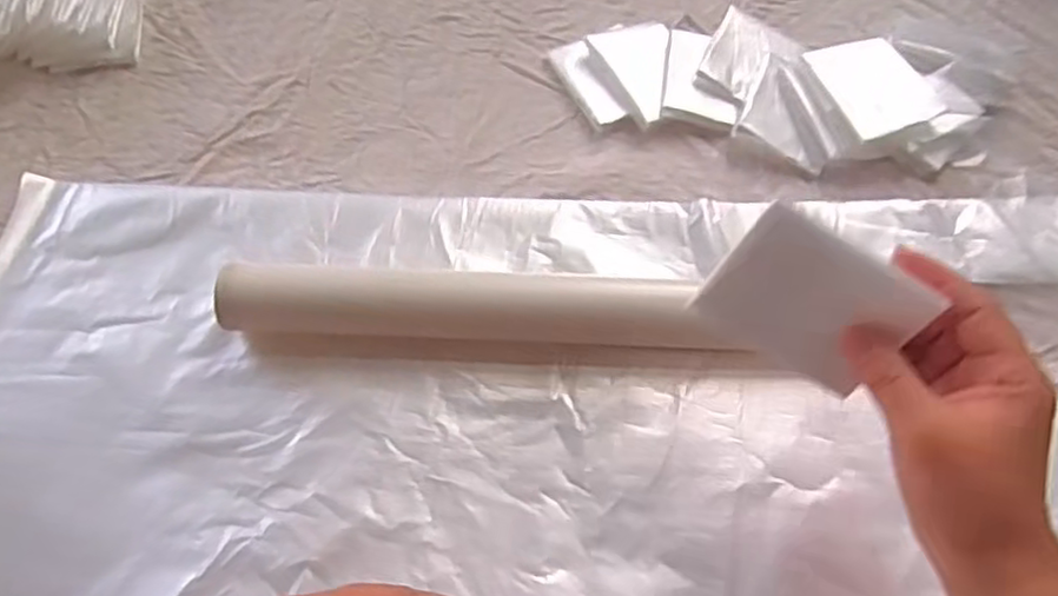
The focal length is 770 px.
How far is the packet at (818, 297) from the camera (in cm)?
32.4
